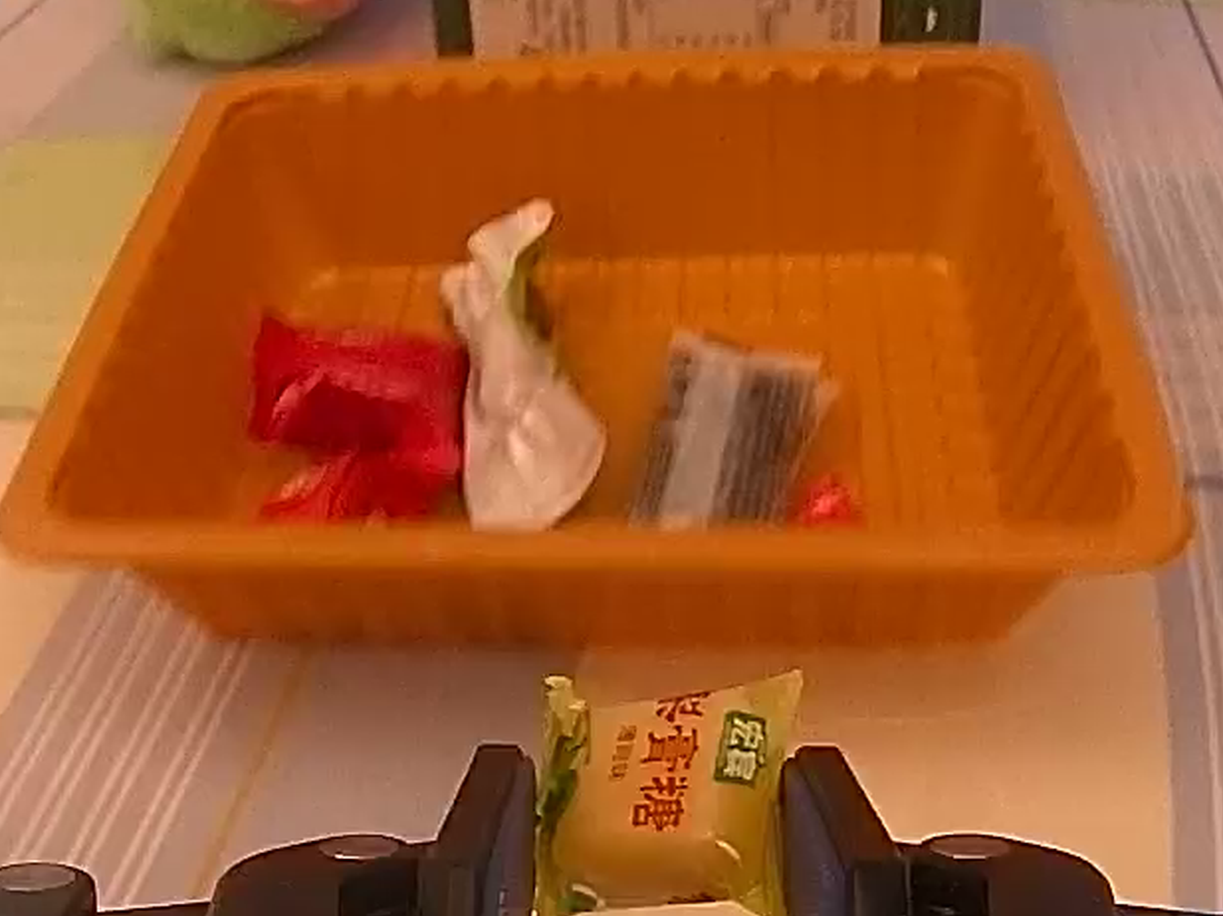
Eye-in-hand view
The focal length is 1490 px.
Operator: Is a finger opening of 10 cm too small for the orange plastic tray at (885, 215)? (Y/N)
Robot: Y
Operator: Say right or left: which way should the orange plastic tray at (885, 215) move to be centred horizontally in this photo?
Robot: left
